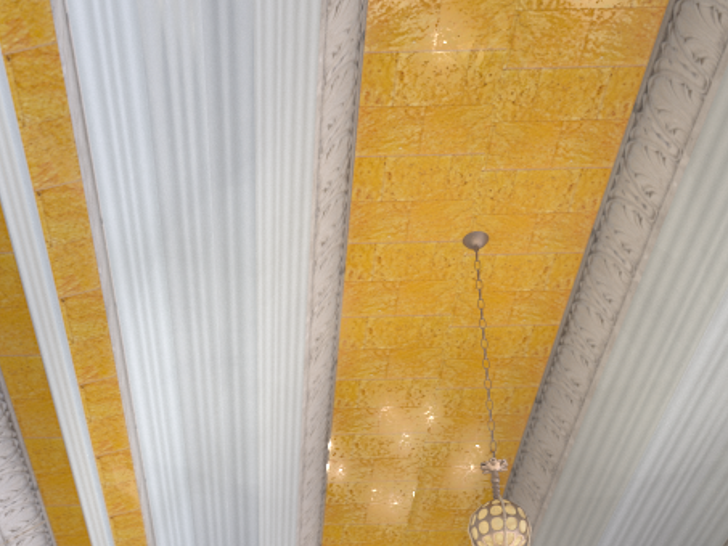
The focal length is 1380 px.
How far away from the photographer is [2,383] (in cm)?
406

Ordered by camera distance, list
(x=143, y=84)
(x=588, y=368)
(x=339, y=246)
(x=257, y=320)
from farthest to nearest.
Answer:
(x=588, y=368) > (x=339, y=246) > (x=257, y=320) > (x=143, y=84)

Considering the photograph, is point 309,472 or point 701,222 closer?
point 701,222

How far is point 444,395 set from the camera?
20.4ft

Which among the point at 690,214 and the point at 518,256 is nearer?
the point at 690,214

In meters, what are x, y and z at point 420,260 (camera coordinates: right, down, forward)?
(0.21, -0.03, 5.48)

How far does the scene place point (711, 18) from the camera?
177 inches

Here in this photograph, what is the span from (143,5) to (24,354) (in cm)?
94

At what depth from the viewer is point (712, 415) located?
18.1 ft

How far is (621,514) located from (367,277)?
5.36 feet

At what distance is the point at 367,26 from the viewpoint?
15.1ft

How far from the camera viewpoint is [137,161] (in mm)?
4129

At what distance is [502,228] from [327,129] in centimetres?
96

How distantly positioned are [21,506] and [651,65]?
2.42 meters

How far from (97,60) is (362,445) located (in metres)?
3.11

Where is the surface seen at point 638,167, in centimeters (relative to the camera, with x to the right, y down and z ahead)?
(90, -31, 504)

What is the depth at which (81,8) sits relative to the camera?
361 cm

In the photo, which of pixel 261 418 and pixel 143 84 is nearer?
pixel 143 84

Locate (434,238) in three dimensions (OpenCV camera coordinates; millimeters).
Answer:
(254, -109, 5388)

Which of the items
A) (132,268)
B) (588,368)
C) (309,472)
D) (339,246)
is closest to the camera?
(132,268)

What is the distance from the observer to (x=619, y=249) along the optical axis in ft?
17.4

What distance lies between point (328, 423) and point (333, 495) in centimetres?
70

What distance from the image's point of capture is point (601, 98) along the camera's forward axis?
16.1 feet
